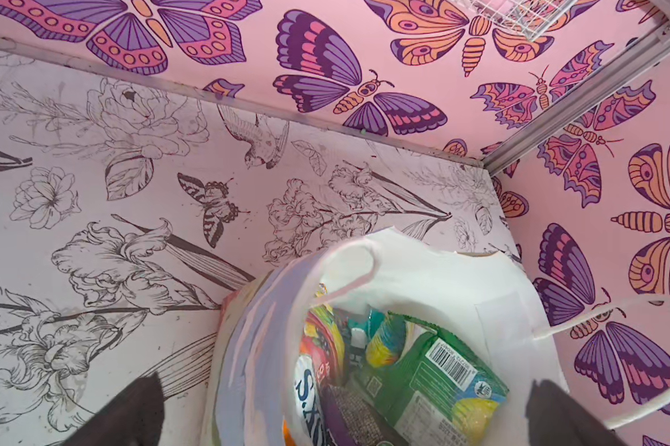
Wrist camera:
side shift to align with the paper bag @ x=488, y=287	Right by 0.114 m.
distance camera to the paper bag @ x=488, y=287	0.296 m.
